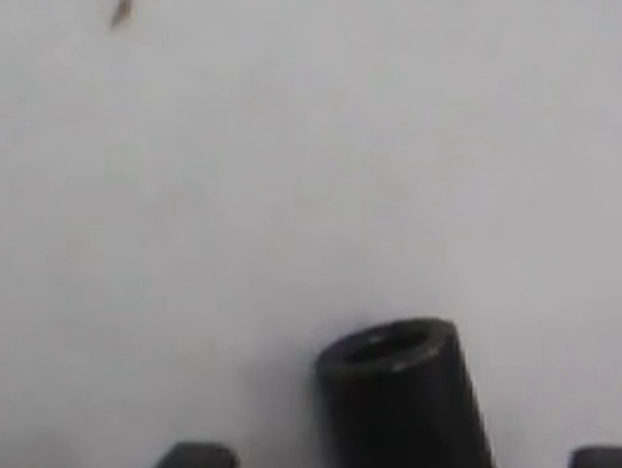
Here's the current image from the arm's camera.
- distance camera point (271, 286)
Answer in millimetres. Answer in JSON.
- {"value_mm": 148}
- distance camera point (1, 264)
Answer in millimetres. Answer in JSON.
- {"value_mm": 138}
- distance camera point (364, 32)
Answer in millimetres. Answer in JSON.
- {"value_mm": 149}
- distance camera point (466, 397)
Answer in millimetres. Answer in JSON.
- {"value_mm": 143}
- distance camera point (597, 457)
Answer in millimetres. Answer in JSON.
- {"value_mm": 112}
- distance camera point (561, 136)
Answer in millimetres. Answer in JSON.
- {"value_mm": 160}
